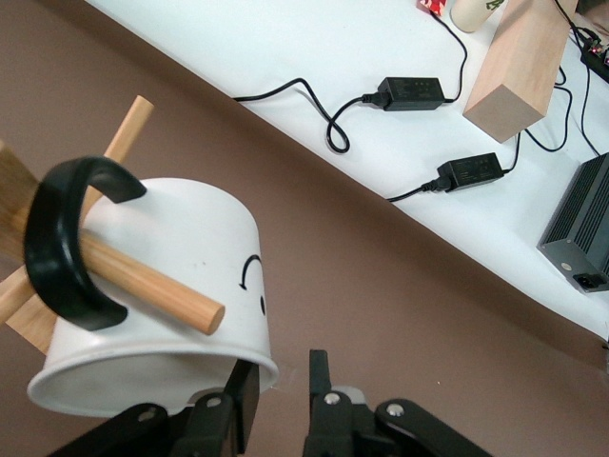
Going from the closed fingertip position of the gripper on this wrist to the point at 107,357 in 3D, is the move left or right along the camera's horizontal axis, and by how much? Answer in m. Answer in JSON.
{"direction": "left", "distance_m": 0.054}

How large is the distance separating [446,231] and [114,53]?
1.734 feet

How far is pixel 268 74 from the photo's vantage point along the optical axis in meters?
0.542

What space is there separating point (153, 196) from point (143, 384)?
0.096m

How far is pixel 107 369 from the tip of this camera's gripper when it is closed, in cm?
8.3

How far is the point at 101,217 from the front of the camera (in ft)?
0.464

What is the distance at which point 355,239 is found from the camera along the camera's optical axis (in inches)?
20.06

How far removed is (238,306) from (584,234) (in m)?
0.653

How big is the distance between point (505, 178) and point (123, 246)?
0.671m

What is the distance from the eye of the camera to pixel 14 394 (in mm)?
346

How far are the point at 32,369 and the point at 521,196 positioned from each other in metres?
0.738

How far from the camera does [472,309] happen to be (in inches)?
21.37

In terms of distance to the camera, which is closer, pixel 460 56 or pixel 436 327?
pixel 436 327

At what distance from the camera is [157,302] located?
4.33 inches

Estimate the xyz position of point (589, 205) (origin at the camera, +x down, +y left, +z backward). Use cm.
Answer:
(-4.7, -48.0, -62.2)

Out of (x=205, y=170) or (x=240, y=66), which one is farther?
(x=240, y=66)

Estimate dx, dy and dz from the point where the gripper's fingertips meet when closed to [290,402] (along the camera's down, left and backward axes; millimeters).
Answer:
(135, 9, -262)

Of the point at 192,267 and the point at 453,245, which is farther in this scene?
the point at 453,245

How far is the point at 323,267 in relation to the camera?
484 millimetres

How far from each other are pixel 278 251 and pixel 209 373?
0.933 feet

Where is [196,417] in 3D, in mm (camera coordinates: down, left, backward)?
(55, 33, -108)

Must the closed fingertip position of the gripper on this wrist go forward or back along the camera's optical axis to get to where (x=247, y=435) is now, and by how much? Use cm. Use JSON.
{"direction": "back", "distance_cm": 2.5}

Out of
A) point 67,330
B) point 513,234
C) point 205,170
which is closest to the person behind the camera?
point 67,330

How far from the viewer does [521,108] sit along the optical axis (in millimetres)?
598

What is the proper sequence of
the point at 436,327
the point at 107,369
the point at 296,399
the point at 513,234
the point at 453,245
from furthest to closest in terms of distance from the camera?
the point at 513,234 > the point at 453,245 > the point at 436,327 > the point at 296,399 > the point at 107,369

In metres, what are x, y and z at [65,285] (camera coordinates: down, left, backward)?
(0.015, 0.067, -0.101)

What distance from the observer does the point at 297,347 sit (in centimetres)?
44.5
